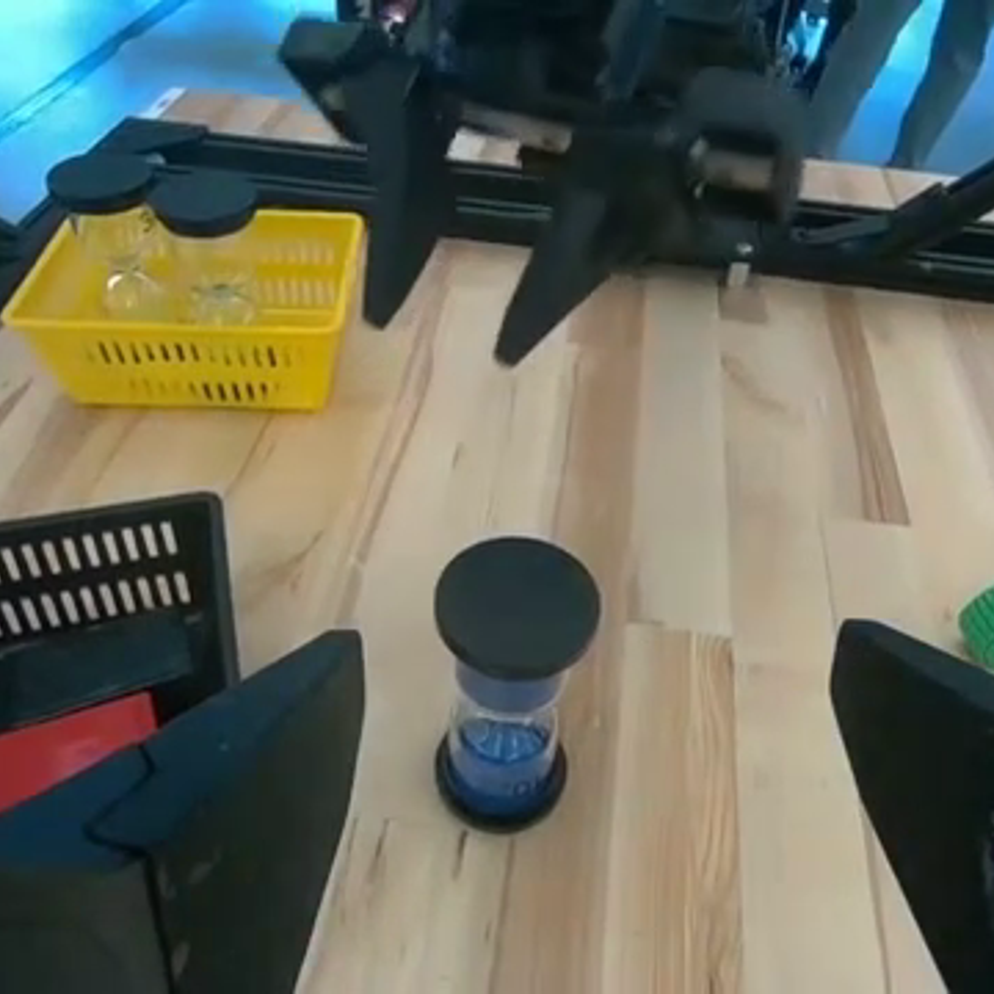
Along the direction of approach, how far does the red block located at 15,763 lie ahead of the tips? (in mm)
146 millimetres along the approach axis.
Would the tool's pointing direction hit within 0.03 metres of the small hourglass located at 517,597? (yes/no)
no
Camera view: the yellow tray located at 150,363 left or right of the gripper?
Left!
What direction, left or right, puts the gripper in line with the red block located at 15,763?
Left, as far as I can tell.
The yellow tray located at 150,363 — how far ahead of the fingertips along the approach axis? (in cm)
32.4 centimetres in the pointing direction.
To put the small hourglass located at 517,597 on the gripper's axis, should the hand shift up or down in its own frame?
You'd move down.
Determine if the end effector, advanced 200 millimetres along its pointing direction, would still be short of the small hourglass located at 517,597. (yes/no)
no
